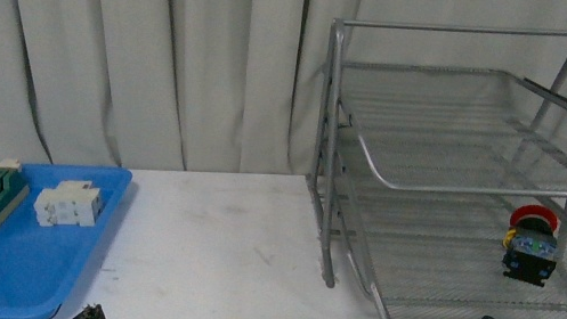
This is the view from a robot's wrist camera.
Should a rope on the button seen at (532,245) be pulled leftwards to centre it in the frame? Answer: yes
Were the button seen at (532,245) exchanged with an item placed at the very middle of the picture, in which direction, left or right, would the item be carried? Answer: right
